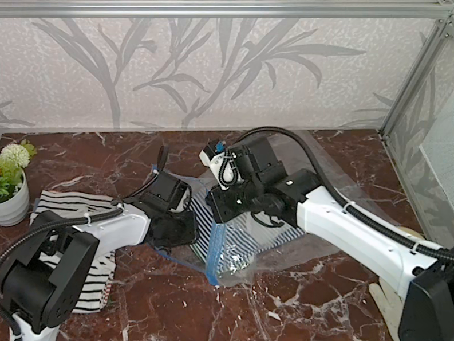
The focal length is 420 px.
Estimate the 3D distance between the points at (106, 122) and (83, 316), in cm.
58.0
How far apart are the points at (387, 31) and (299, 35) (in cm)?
21.3
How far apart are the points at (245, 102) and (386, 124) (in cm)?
42.8
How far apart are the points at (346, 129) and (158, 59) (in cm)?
60.6
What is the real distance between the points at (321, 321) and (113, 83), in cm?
77.4
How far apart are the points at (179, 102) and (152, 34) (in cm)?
23.2
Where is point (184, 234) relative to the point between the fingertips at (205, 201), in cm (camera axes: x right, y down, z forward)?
-4.2, 7.1, 1.6
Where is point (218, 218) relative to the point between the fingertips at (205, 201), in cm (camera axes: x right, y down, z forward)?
1.6, 2.3, -10.8
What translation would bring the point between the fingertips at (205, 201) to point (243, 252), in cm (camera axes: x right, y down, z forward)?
9.5, 12.3, 8.9
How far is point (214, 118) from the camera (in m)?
1.241
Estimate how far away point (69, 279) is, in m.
0.525
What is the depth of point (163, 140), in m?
1.220
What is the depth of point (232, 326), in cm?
87.7
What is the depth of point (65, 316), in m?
0.549
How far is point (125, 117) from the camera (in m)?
1.245
